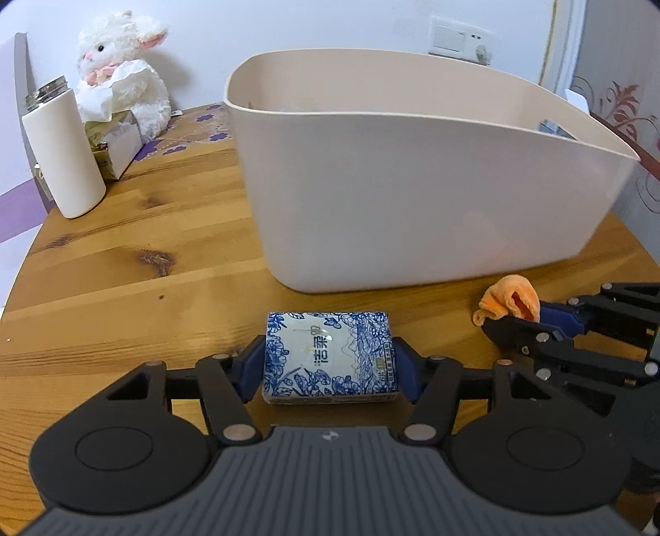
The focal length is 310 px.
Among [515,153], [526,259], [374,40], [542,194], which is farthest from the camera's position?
[374,40]

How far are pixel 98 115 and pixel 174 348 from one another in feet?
1.071

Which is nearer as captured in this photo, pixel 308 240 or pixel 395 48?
pixel 308 240

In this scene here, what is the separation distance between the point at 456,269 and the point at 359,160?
0.102m

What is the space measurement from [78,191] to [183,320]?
0.221 meters

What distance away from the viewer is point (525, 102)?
0.258m

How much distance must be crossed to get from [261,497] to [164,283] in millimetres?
194

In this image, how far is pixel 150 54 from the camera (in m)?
0.367

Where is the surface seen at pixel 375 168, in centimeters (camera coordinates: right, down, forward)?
(1.7, -3.9, 11.3)

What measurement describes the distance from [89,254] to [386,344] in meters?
0.264

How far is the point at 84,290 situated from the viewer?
191 millimetres

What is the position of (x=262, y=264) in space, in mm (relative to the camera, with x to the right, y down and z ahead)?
(-48, -4, 214)

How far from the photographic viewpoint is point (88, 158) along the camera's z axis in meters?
0.239

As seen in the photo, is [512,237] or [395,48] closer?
[512,237]

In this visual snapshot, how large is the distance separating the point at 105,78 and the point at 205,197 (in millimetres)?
286

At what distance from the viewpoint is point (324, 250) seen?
15.1cm

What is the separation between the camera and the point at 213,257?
0.217 meters

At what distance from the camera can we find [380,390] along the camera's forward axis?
13.1cm

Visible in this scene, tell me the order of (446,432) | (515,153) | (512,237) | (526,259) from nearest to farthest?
(446,432) < (515,153) < (512,237) < (526,259)

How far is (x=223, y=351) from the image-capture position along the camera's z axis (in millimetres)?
167

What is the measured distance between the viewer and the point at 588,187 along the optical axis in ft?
0.443

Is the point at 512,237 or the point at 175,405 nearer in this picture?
the point at 175,405

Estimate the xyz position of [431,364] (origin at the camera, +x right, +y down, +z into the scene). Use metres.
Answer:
(0.037, 0.035, 0.106)
